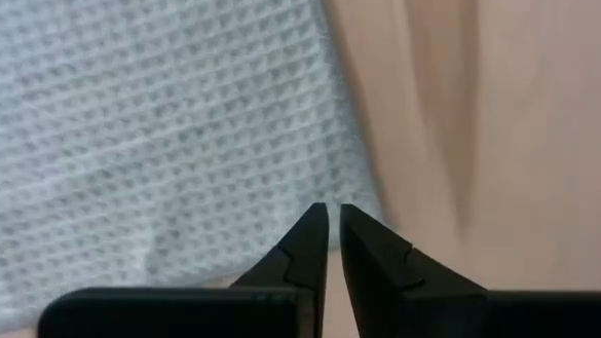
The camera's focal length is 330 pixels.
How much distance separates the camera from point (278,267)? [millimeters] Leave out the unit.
65
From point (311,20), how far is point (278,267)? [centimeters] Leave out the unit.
11.5
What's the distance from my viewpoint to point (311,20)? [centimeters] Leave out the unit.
14.3
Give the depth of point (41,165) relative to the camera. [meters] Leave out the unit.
0.154
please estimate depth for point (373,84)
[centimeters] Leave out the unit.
14.7
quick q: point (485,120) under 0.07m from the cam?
no
